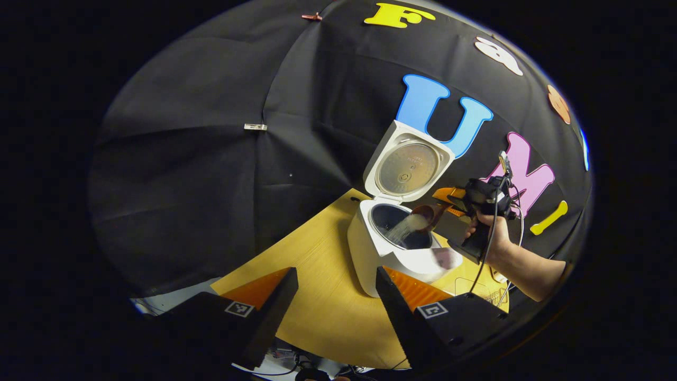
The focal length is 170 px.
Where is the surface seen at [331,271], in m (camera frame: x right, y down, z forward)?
(-0.018, 0.224, 0.402)

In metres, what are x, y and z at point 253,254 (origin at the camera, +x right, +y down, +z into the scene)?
(-0.503, 0.396, 0.853)

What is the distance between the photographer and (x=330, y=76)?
1.755 ft

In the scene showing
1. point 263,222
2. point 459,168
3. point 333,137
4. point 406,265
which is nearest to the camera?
point 406,265

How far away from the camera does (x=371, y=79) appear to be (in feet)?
1.584

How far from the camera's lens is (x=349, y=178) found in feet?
2.804

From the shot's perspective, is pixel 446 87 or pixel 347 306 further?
pixel 446 87

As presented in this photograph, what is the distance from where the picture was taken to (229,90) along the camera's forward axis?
1.265 feet

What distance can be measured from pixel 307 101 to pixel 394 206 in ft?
1.940

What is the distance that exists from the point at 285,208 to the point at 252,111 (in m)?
0.571

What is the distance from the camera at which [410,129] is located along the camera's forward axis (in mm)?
359

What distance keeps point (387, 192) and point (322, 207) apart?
1.634 ft

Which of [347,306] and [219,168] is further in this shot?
[219,168]

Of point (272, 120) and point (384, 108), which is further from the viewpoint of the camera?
point (272, 120)

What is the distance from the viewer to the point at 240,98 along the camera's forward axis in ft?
1.449

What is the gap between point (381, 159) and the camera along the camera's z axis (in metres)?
0.421

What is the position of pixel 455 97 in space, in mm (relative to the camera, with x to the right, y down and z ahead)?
(395, -374, 377)

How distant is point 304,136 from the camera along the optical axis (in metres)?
0.701

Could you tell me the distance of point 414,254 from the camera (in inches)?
11.19

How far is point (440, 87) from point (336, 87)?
0.405 metres

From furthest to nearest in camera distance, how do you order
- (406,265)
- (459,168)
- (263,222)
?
(263,222)
(459,168)
(406,265)

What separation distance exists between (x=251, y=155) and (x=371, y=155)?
49.8 cm

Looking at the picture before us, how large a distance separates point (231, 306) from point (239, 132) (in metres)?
0.648
